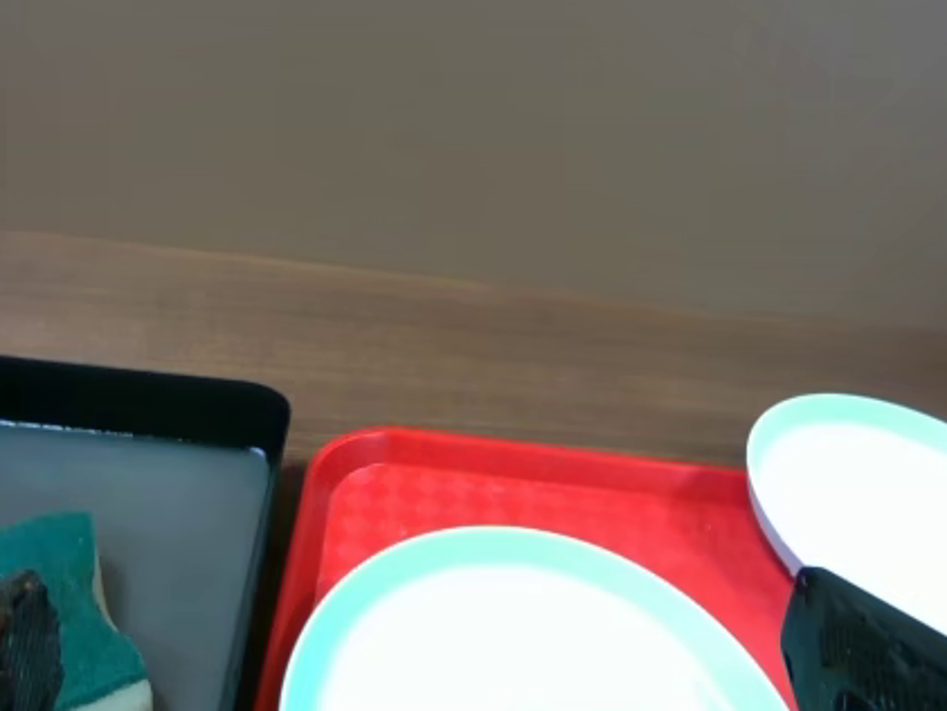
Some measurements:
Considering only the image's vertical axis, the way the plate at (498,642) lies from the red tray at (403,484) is down.
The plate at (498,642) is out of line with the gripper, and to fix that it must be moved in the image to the left.
